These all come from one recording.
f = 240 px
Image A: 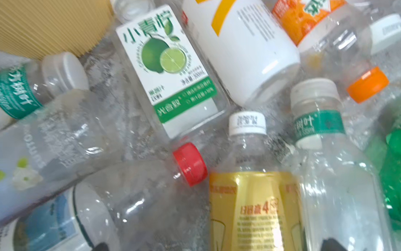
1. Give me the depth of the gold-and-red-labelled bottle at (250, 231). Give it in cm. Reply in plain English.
Measured from the camera, the gold-and-red-labelled bottle at (250, 231) is 15.2 cm away.
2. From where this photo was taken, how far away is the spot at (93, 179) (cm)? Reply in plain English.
The picture puts the spot at (93, 179) at a depth of 18.2 cm.
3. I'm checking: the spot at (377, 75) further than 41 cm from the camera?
No
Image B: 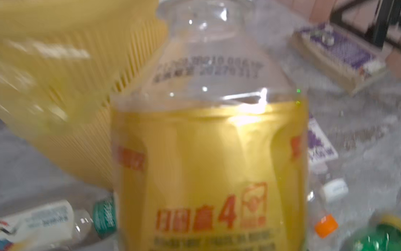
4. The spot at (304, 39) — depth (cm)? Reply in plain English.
The range from the camera to the spot at (304, 39) is 56.0 cm.
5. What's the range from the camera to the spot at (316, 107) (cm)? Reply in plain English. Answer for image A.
The z-distance from the camera to the spot at (316, 107) is 19.4 cm.
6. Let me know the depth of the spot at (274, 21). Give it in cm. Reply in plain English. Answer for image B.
The spot at (274, 21) lies at roughly 66.1 cm from the camera.
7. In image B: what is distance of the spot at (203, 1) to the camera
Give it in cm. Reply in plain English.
The camera is separated from the spot at (203, 1) by 7.5 cm.
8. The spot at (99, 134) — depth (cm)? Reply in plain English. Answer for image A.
Relative to the camera, the spot at (99, 134) sits at a depth of 18.4 cm.
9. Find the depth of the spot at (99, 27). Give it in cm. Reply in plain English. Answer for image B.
Along the camera's viewing axis, the spot at (99, 27) is 16.8 cm out.
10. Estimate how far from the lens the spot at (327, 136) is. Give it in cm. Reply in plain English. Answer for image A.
The spot at (327, 136) appears at a camera distance of 18.3 cm.
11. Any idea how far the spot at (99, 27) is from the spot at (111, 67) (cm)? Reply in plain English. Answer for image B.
Taking depth into account, the spot at (99, 27) and the spot at (111, 67) are 3.4 cm apart.
